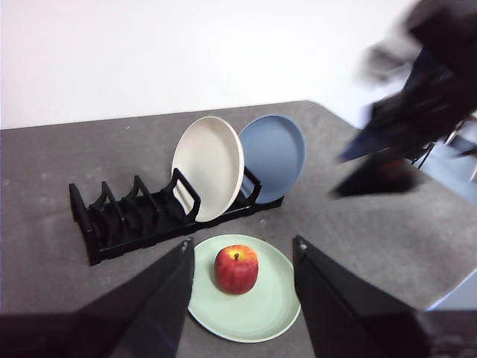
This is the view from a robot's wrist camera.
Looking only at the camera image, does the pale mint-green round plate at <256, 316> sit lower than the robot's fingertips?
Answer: yes
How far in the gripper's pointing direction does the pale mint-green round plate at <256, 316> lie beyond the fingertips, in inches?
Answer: 11.9 inches
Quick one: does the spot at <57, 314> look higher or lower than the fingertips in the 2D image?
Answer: lower
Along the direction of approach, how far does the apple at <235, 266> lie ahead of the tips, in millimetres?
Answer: 327 millimetres
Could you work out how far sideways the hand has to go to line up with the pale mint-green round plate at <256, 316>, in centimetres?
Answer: right 1.9 centimetres
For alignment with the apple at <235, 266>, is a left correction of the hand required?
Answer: yes
